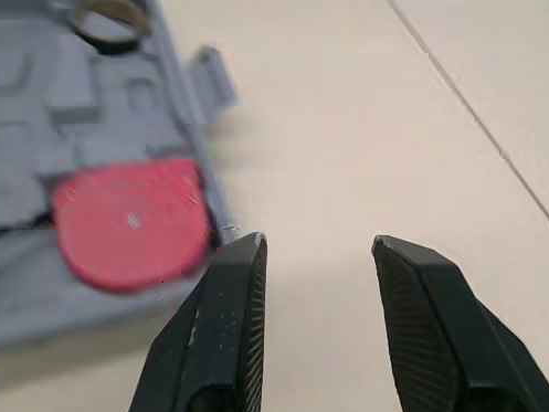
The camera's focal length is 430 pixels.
I'd like to know the width of the pink tape measure. No need to be exact.
To fit around the pink tape measure, the fingers should spread 6 centimeters.
Along the viewing direction, how far away is the pink tape measure? No need to be exact.
Relative to the camera, the pink tape measure sits at a depth of 17 centimeters.
